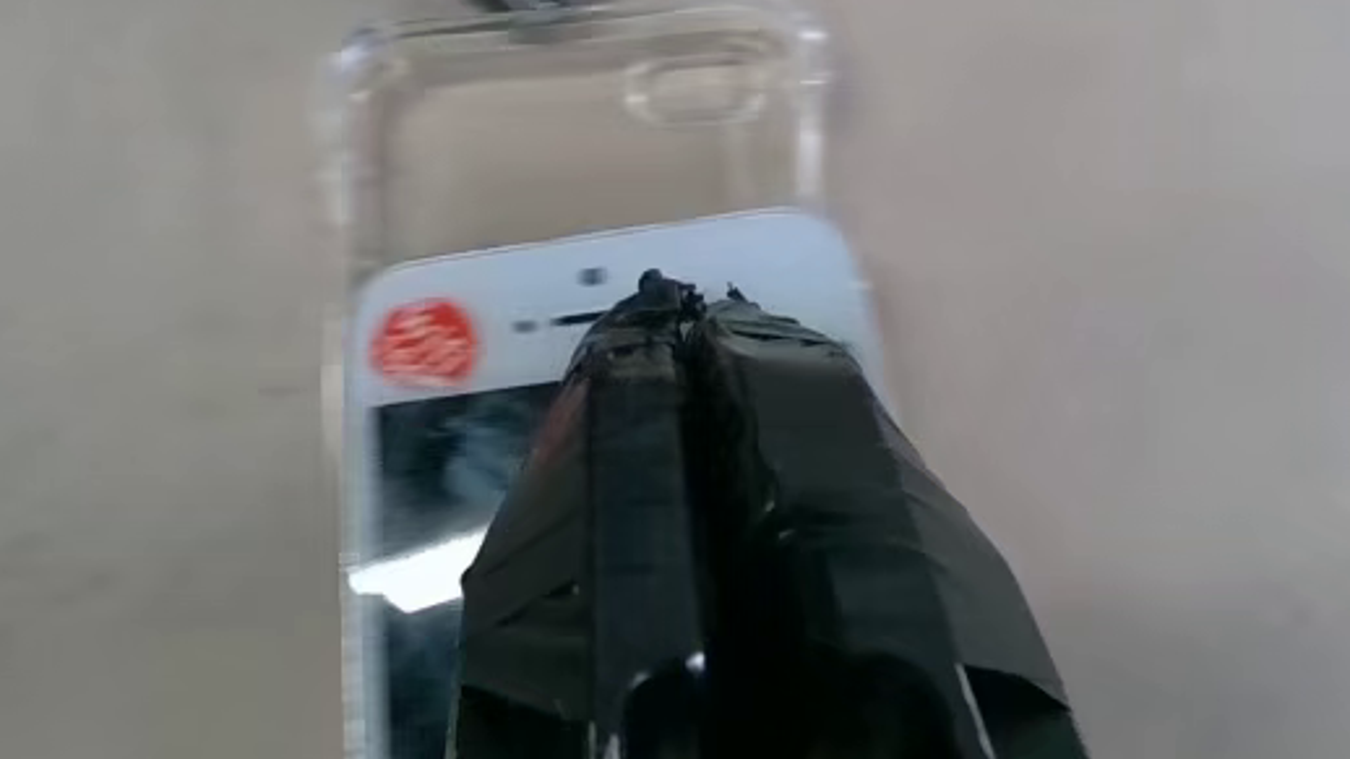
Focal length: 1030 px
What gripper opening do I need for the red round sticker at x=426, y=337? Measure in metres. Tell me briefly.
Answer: The real-world width of the red round sticker at x=426, y=337 is close to 0.01 metres.
